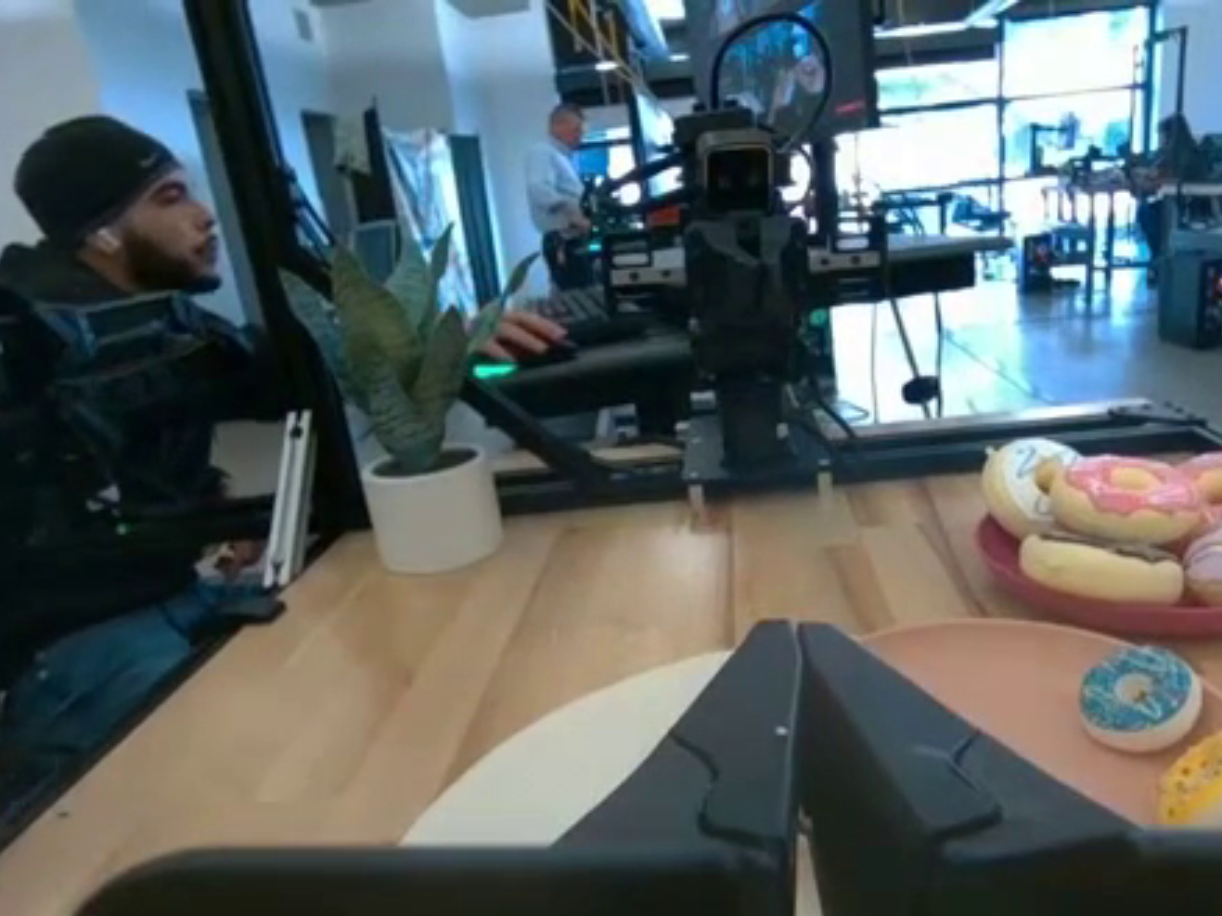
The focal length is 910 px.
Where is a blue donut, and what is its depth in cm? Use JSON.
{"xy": [1142, 683], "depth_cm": 37.8}
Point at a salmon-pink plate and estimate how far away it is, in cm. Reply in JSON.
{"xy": [1134, 622], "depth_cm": 46.2}
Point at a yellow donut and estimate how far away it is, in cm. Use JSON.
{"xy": [1220, 783], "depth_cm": 30.2}
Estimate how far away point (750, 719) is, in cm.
7.8
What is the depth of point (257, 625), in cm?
60.5
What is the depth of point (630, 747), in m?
0.42
